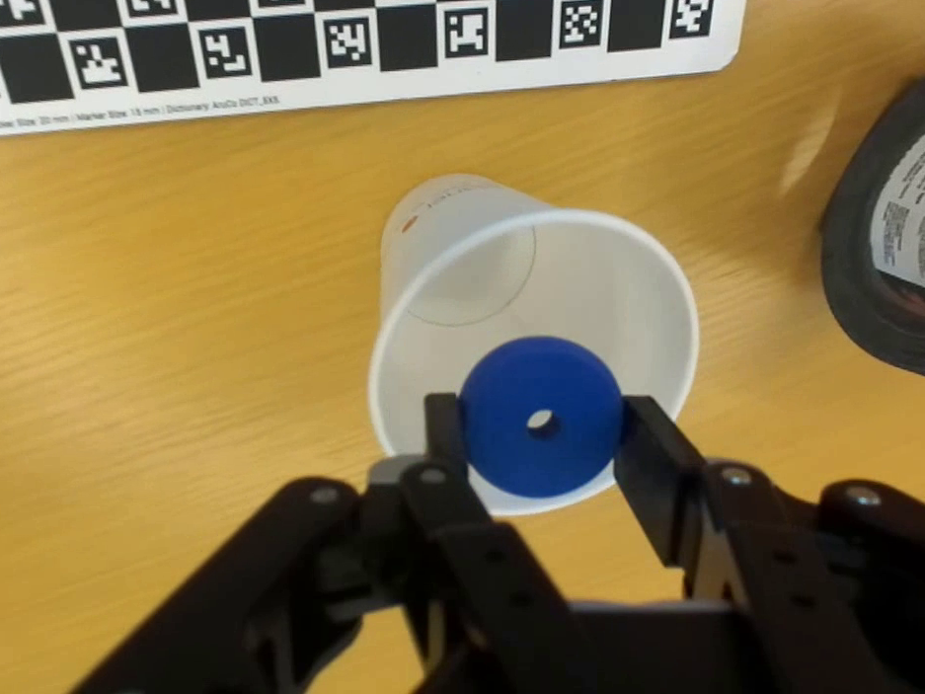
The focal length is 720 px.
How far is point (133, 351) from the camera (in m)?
0.28
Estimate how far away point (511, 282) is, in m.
0.29
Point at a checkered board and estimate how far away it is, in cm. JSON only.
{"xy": [368, 87], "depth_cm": 24.8}
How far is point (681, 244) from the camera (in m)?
0.30
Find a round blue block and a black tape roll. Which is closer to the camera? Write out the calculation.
Round blue block: at (541, 373), depth ≈ 16.2 cm
Black tape roll: at (852, 230), depth ≈ 27.8 cm
Comparison: 16.2 < 27.8
Answer: round blue block
